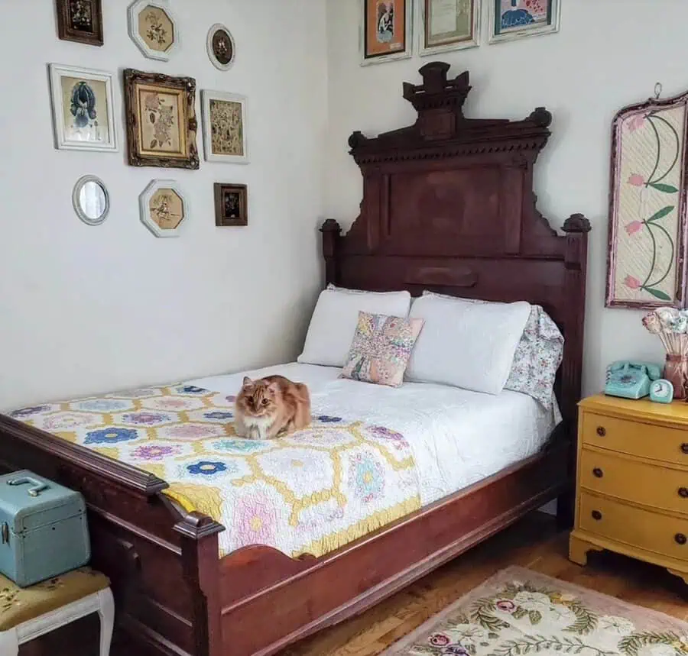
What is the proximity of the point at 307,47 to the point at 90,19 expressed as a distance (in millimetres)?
1215

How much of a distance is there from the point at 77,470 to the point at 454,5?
257 cm

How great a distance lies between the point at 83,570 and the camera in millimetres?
2027

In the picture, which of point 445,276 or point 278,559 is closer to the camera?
point 278,559

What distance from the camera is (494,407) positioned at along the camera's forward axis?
8.92 feet

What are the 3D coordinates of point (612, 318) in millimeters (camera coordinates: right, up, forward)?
(1111, 41, 2938)

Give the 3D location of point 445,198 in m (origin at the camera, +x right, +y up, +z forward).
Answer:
(0.47, 0.60, 3.33)

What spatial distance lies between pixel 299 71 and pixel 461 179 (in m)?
1.08

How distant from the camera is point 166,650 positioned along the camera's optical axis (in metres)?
1.85

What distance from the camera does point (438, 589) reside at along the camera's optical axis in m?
2.58

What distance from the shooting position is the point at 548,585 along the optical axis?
259 centimetres

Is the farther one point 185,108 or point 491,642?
point 185,108

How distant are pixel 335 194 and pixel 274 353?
0.92 m

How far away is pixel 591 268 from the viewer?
2973mm

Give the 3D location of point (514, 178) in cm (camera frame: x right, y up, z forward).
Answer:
(74, 65, 308)

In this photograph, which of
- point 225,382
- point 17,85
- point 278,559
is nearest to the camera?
point 278,559

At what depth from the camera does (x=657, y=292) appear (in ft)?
9.18

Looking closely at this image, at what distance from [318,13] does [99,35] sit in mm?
1300

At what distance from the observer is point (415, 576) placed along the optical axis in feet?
7.67

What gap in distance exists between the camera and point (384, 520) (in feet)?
7.22

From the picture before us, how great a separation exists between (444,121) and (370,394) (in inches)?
51.6

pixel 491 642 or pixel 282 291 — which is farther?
pixel 282 291

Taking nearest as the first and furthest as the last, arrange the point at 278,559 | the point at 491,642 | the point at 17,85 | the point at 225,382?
1. the point at 278,559
2. the point at 491,642
3. the point at 17,85
4. the point at 225,382
